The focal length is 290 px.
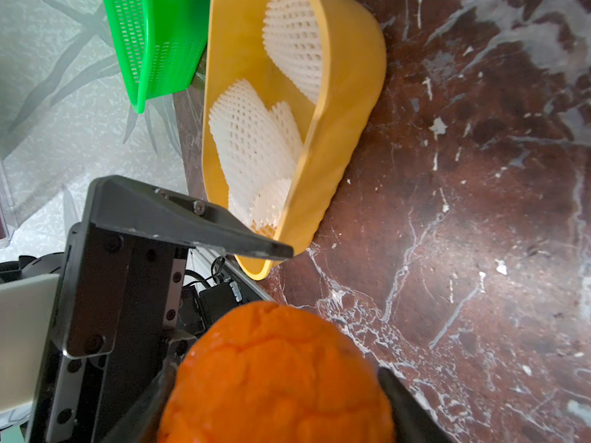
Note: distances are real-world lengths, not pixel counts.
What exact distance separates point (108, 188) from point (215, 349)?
0.082 meters

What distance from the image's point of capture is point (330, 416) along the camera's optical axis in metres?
0.064

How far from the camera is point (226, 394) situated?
0.205 ft

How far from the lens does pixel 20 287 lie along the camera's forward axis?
4.92 inches

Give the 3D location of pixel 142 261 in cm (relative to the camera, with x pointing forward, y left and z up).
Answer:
(14.1, 7.7, -1.9)

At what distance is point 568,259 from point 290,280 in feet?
0.877

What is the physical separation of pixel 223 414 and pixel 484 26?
191 mm

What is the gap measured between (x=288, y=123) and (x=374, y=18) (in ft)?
0.323

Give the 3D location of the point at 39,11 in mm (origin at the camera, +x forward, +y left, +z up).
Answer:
(500, 480, 368)

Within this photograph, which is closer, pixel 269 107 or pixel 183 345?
pixel 183 345

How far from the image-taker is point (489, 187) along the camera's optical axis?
0.168m

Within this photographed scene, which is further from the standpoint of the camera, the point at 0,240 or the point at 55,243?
the point at 55,243

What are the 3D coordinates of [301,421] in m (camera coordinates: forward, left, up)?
(0.062, -0.001, -0.038)

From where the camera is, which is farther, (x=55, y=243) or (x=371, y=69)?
(x=55, y=243)

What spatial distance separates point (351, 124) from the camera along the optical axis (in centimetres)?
19.9

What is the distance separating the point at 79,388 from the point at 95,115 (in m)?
0.636

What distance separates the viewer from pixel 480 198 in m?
0.173

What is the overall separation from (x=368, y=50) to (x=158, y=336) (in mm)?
192

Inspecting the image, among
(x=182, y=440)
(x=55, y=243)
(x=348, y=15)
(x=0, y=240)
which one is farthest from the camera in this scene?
(x=55, y=243)

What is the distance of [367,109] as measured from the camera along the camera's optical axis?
20.1cm

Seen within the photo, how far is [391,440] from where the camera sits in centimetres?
7.2

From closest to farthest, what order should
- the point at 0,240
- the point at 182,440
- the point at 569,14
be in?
1. the point at 182,440
2. the point at 569,14
3. the point at 0,240

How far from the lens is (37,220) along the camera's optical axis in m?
0.571
